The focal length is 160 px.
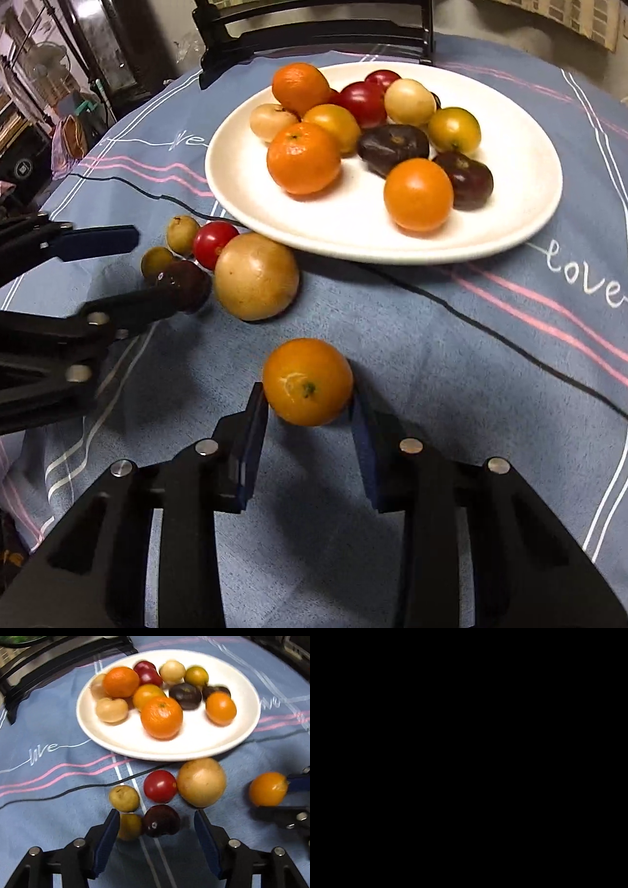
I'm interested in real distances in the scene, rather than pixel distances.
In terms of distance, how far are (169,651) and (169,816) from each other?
0.30 m

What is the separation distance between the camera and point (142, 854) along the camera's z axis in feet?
0.43

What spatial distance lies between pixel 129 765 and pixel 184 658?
235mm

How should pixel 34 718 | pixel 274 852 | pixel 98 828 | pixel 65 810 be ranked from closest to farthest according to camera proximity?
pixel 274 852 < pixel 98 828 < pixel 65 810 < pixel 34 718

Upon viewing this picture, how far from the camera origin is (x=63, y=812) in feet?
0.50

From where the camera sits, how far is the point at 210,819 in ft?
0.47

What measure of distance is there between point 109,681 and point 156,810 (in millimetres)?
153

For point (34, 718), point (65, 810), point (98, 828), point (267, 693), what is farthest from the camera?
point (34, 718)

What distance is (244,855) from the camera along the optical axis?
0.06 meters

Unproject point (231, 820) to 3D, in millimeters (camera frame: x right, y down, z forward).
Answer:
(75, 57, 139)

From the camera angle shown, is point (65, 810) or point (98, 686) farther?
point (98, 686)

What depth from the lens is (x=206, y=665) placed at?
0.814ft

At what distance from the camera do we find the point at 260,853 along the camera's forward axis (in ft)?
0.22

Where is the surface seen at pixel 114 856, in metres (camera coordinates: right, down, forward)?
(-0.038, 0.087, 0.129)

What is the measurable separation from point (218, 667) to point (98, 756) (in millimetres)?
249

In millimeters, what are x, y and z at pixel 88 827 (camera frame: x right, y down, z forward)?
(-67, 65, 144)

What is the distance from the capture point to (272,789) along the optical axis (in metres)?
0.11

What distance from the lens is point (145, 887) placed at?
112mm

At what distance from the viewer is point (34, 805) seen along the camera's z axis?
0.16 metres

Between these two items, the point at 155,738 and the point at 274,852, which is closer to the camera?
the point at 274,852

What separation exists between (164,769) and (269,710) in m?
0.20

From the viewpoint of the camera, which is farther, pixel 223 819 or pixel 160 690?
pixel 160 690
